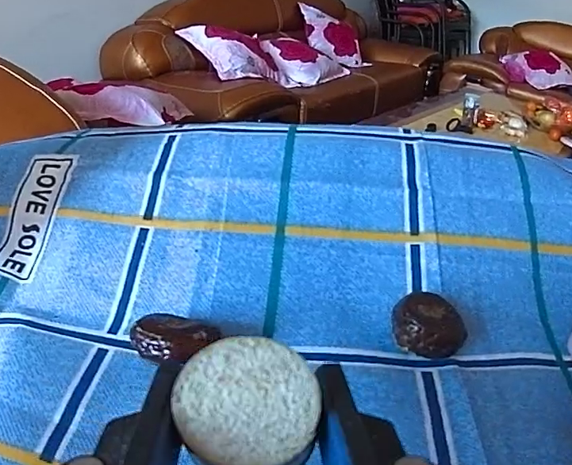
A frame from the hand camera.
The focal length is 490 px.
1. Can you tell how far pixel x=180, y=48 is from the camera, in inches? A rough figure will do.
85 in
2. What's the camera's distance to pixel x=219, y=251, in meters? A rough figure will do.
0.27 m
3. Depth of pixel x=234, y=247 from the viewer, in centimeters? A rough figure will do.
27 cm
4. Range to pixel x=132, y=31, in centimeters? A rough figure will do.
219 cm
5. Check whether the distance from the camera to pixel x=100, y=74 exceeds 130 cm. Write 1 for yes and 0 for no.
1
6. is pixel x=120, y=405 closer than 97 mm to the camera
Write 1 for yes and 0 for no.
0
